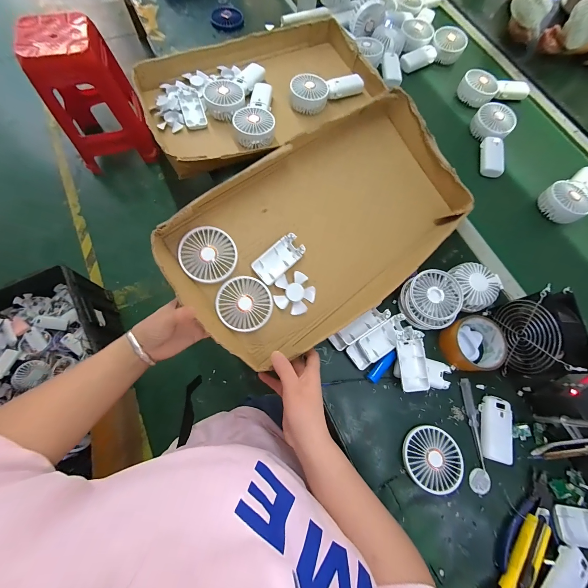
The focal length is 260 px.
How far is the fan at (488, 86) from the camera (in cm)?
66.4
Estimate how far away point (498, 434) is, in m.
0.412
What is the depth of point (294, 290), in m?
0.440
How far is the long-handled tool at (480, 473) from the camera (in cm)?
41.9
